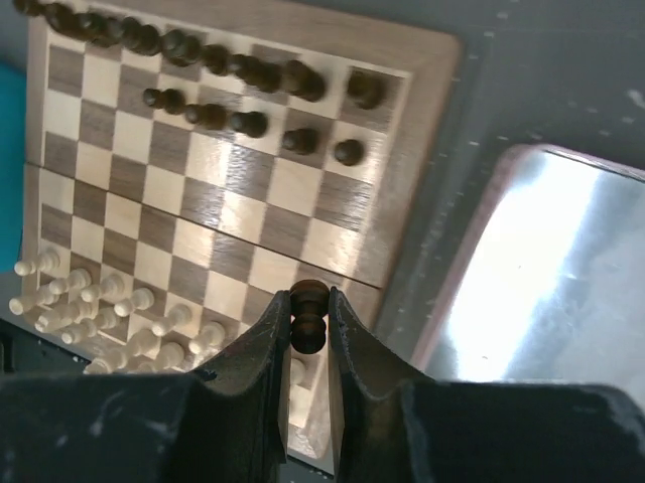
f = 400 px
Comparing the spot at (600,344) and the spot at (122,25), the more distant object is the spot at (600,344).
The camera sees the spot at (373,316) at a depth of 247 millimeters.
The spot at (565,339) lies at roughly 237 millimeters from the camera.
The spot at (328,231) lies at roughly 242 millimeters from the camera.
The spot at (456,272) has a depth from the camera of 245 millimeters.
